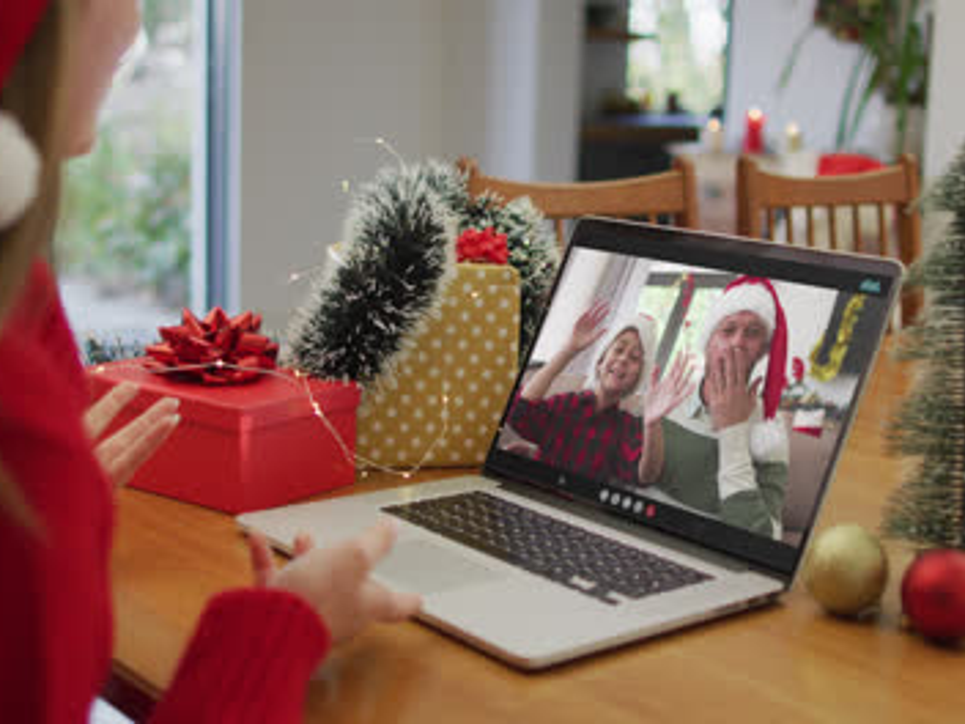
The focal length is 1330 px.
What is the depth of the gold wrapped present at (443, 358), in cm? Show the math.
Edges: (480, 264), (404, 468)
Real size: about 19.1 cm
Size in pixels = sqrt((480 - 404)^2 + (468 - 264)^2) = 218 px
Depth = focal length * real size / size in pixels = 1330 * 19.1 / 218 = 116.5 cm
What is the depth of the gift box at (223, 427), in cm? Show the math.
Edges: (91, 397), (356, 427)
Real size: about 21.3 cm
Size in pixels = sqrt((356 - 91)^2 + (427 - 397)^2) = 267 px
Depth = focal length * real size / size in pixels = 1330 * 21.3 / 267 = 106.1 cm
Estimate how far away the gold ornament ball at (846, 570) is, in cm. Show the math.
Edges: (846, 523), (846, 618)
Real size: about 6.0 cm
Size in pixels = 618 - 523 = 95 px
Depth = focal length * real size / size in pixels = 1330 * 6.0 / 95 = 84.0 cm
